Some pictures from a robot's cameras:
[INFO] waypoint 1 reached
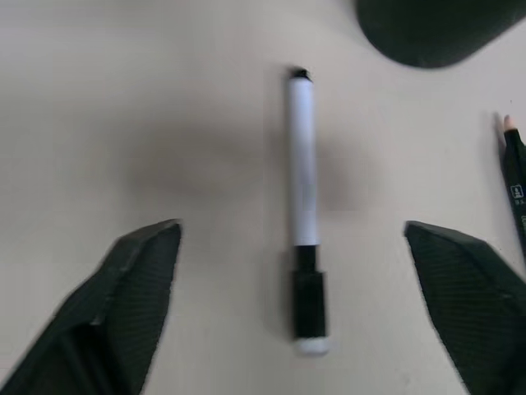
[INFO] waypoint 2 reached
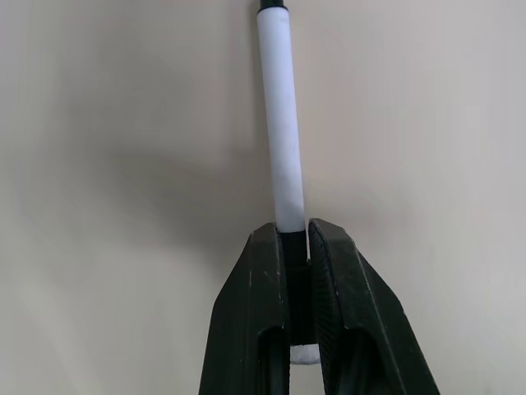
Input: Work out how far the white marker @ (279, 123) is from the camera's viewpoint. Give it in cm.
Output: 8.9cm.
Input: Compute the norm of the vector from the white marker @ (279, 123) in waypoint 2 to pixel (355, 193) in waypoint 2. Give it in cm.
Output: 3.3cm.
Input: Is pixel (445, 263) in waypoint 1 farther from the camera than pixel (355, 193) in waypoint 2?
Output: Nope.
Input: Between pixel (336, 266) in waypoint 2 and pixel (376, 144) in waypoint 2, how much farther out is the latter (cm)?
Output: 2.9cm.
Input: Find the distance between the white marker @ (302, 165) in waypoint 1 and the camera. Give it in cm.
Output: 13.0cm.
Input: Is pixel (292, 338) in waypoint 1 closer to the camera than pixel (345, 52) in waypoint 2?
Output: Nope.
